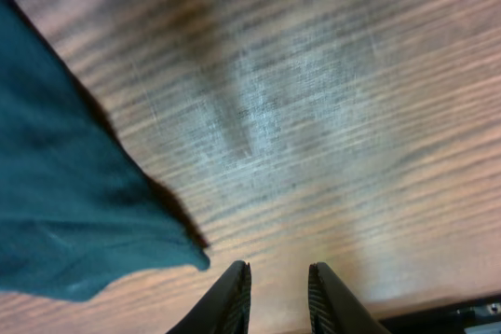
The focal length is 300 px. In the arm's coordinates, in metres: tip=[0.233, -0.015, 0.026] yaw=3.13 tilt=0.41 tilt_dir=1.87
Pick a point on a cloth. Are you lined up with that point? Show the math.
Cloth: at (81, 228)
Spot straight below the gripper: (267, 190)
Offset right in the image: about -0.073 m
Offset up in the image: about -0.009 m
Image right, in the arm's axes = (cos(yaw), sin(yaw)) = (cos(3.13), sin(3.13)) = (-1.000, 0.012)
Image up, in the arm's axes = (-sin(yaw), cos(yaw)) = (-0.012, -1.000)
Move = offset right * image right + offset up * image up = -0.073 * (-1.000, 0.012) + (-0.009) * (-0.012, -1.000) = (0.073, 0.008) m
Target = tip + move = (0.233, -0.015) + (0.073, 0.008) = (0.306, -0.007) m
Length of the move = sqrt(0.073^2 + 0.008^2) = 0.073 m
Lined up (within 0.02 m)? 0.073 >= 0.02, so no
